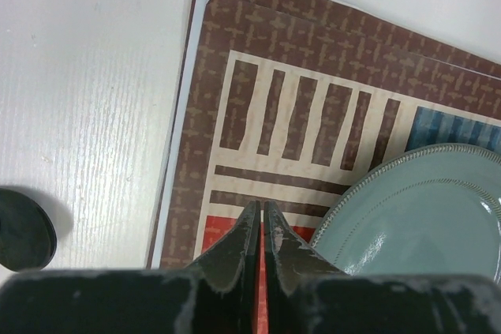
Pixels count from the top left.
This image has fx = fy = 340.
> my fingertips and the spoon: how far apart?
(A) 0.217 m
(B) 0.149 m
B
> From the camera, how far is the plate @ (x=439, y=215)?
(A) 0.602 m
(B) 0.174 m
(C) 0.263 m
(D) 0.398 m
C
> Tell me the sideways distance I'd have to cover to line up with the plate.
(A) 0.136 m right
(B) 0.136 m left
A
